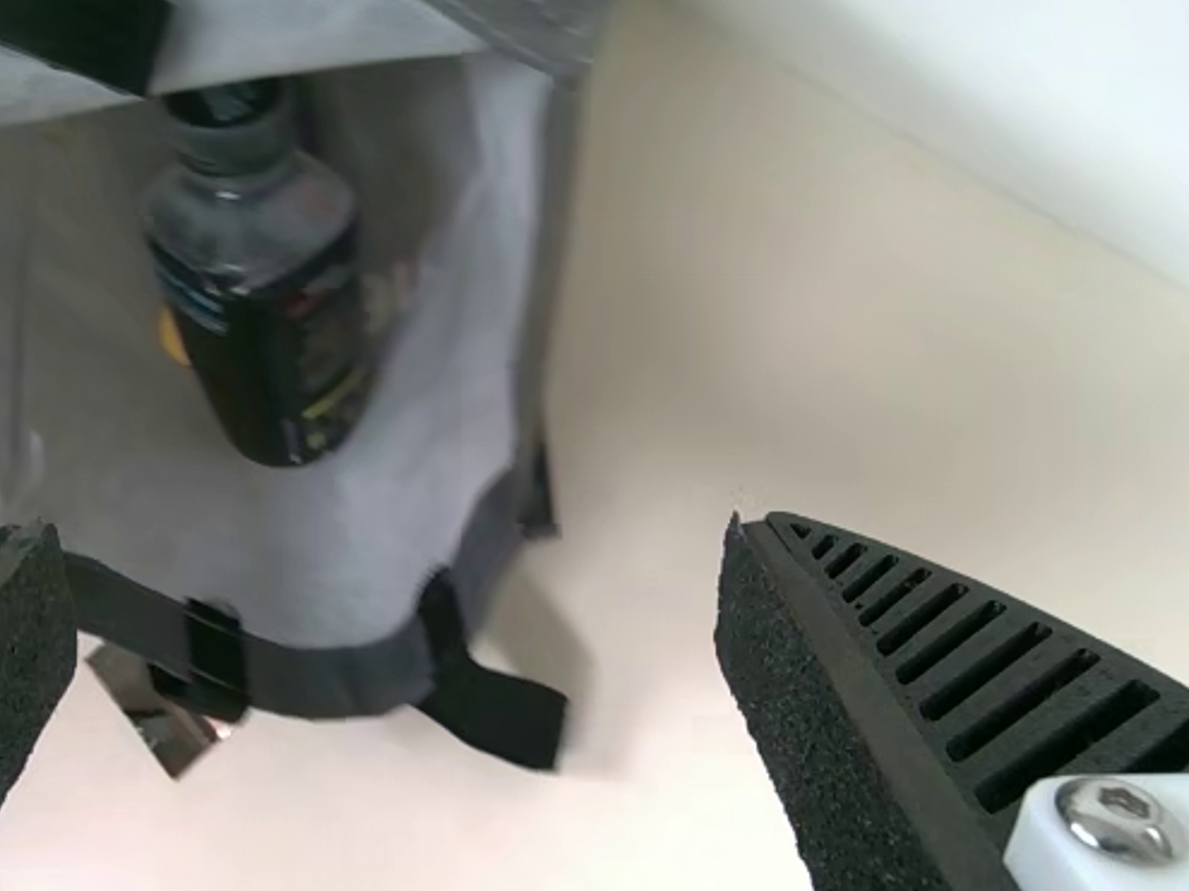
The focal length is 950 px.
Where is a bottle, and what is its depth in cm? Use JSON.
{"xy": [251, 219], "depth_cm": 30.9}
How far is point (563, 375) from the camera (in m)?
0.42
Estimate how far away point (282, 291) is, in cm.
32.1
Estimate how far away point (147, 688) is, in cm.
39.6
